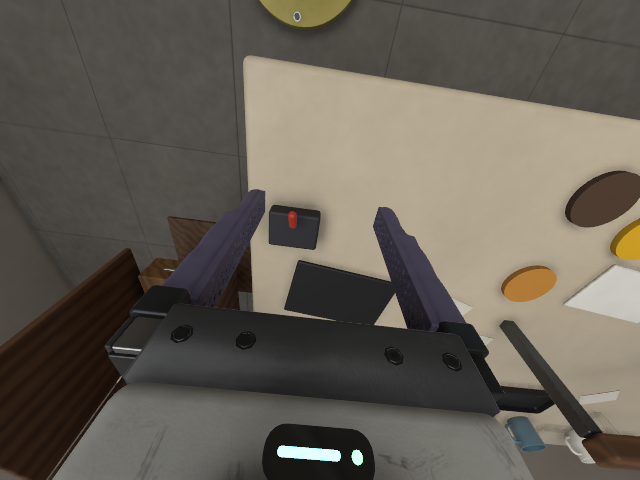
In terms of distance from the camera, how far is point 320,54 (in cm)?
87.2

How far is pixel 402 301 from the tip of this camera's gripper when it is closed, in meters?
0.088

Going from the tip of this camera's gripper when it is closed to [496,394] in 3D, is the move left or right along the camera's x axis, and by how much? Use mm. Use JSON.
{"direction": "right", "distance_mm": 49}

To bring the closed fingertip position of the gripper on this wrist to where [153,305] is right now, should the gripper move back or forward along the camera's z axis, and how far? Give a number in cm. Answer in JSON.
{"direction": "back", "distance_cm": 9.9}

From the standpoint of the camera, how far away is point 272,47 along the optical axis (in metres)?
0.864

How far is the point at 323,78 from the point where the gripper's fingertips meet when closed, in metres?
0.281

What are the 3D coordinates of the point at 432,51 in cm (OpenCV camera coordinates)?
(42.4, -71.0, 85.7)

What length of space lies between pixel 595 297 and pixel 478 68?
87.0cm

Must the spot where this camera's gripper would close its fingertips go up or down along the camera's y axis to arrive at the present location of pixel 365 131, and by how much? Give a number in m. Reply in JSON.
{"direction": "up", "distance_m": 0.159}

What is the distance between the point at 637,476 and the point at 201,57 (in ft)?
12.379

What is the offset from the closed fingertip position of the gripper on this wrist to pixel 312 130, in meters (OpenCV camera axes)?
(-0.013, -0.161, 0.215)

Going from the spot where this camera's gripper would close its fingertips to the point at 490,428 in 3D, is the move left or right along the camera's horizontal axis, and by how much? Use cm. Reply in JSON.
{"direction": "right", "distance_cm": 3.4}

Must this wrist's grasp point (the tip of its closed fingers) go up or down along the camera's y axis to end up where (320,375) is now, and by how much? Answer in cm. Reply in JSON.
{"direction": "down", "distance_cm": 5.3}

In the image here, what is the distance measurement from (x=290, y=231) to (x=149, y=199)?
1.180 m

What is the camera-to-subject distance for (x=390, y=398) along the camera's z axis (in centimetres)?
4.9

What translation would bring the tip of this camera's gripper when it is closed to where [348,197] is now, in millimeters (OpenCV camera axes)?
(55, -61, 279)

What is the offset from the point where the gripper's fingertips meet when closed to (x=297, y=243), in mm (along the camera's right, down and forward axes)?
(-47, 30, 300)

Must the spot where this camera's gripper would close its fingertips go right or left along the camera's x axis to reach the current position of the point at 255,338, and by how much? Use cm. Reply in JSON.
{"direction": "left", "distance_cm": 1.7}

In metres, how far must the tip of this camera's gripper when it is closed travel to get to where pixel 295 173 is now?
0.279

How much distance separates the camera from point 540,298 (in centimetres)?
58.1
